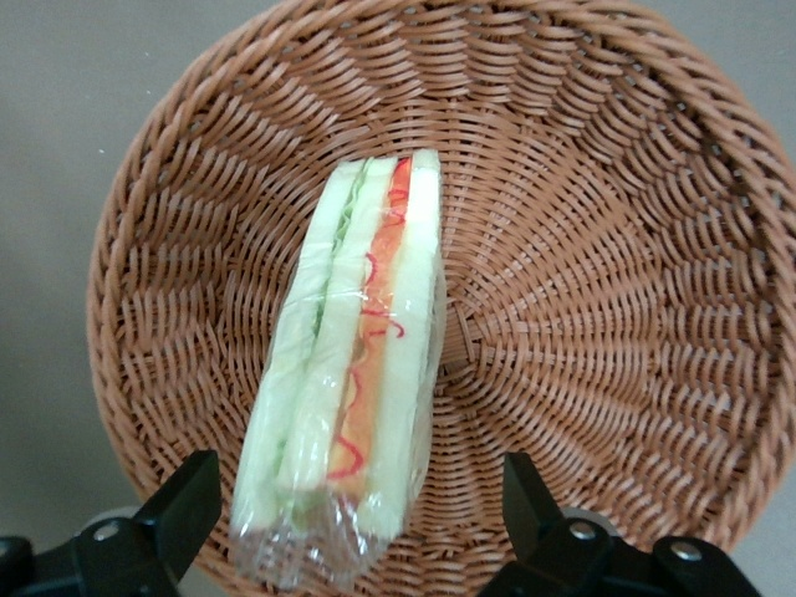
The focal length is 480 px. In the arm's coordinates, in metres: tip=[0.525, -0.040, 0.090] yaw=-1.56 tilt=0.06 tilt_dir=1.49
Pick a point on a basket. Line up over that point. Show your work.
Basket: pixel (596, 249)
Where the gripper would land: (365, 459)
Offset right in the picture ≈ 0.099 m
Offset up in the picture ≈ 0.067 m
Picture right, in the arm's axes = (cos(yaw), sin(yaw)) = (cos(-1.56), sin(-1.56)) = (0.011, -1.000)
Picture up, in the arm's axes = (-sin(yaw), cos(yaw)) = (1.000, 0.011)
Move = offset right * picture right + offset up * picture up = 0.099 * (0.011, -1.000) + 0.067 * (1.000, 0.011) = (0.068, -0.098) m
New position = tip + move = (0.525, -0.040) + (0.068, -0.098) = (0.593, -0.138) m
Distance to move = sqrt(0.068^2 + (-0.098)^2) = 0.119 m
Lined up before moving (within 0.02 m)? 0.119 >= 0.02, so no
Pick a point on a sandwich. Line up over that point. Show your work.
Sandwich: pixel (355, 374)
Where the gripper would land: (365, 459)
Offset right in the picture ≈ -0.001 m
Offset up in the picture ≈ 0.035 m
Picture right, in the arm's axes = (cos(yaw), sin(yaw)) = (cos(-1.56), sin(-1.56)) = (0.011, -1.000)
Picture up, in the arm's axes = (-sin(yaw), cos(yaw)) = (1.000, 0.011)
Move = offset right * picture right + offset up * picture up = -0.001 * (0.011, -1.000) + 0.035 * (1.000, 0.011) = (0.035, 0.001) m
New position = tip + move = (0.525, -0.040) + (0.035, 0.001) = (0.560, -0.039) m
Distance to move = sqrt(0.035^2 + 0.001^2) = 0.035 m
Lined up before moving (within 0.02 m)? 0.035 >= 0.02, so no
